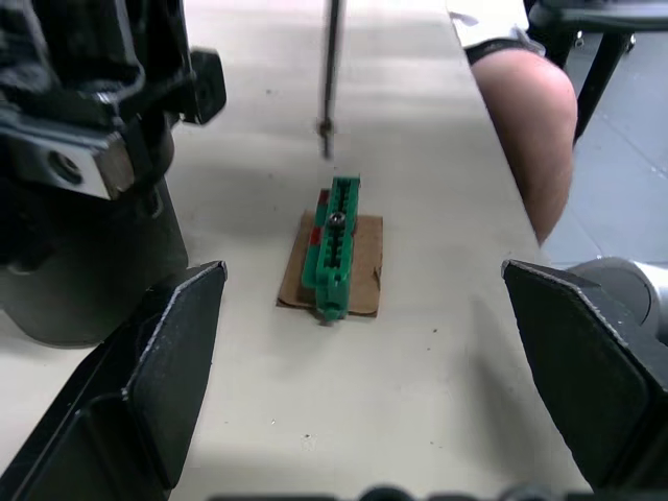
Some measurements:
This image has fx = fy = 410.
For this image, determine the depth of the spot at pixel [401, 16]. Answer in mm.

326mm

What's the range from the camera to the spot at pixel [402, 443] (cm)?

8.9cm

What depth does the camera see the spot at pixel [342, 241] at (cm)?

11.1cm

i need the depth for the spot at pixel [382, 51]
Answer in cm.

26.4cm

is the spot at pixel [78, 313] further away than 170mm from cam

nope

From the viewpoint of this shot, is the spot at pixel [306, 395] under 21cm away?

yep

